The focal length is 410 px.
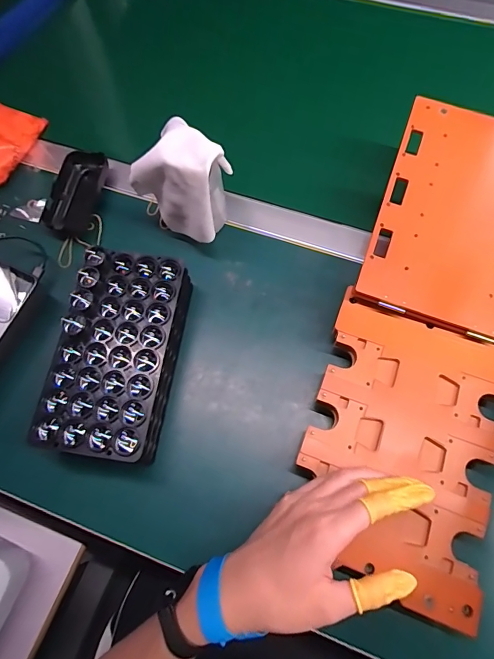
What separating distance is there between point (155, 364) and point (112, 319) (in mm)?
65

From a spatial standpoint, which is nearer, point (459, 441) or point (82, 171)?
point (459, 441)

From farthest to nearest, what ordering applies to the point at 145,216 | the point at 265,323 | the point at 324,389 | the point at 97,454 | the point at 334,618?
the point at 145,216 > the point at 265,323 > the point at 324,389 > the point at 97,454 > the point at 334,618

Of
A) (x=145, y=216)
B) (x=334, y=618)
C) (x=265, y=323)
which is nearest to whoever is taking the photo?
(x=334, y=618)

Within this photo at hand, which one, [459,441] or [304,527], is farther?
[459,441]

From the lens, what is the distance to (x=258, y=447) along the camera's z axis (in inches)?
15.63

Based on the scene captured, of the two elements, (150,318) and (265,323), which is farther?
(265,323)

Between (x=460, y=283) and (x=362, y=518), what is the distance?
0.773 ft

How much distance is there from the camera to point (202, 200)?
388mm

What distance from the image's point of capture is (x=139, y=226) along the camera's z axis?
0.480 m

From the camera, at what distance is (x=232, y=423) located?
1.319ft

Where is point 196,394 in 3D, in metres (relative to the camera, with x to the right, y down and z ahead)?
(-0.050, 0.065, 0.407)

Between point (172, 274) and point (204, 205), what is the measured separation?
0.242 ft

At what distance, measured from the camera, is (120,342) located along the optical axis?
37.7 cm

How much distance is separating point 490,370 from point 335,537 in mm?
218

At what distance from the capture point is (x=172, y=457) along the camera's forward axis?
39.3cm

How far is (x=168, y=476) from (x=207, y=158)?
29.6cm

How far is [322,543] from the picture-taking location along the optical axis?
0.914 ft

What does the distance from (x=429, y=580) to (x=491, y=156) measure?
400 millimetres

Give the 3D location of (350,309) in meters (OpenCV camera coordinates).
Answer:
(0.102, -0.020, 0.401)

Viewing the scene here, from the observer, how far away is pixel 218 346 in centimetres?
42.4

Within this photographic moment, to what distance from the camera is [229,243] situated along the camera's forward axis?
47.4 centimetres

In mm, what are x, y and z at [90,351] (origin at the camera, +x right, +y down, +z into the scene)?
(-143, 20, 372)
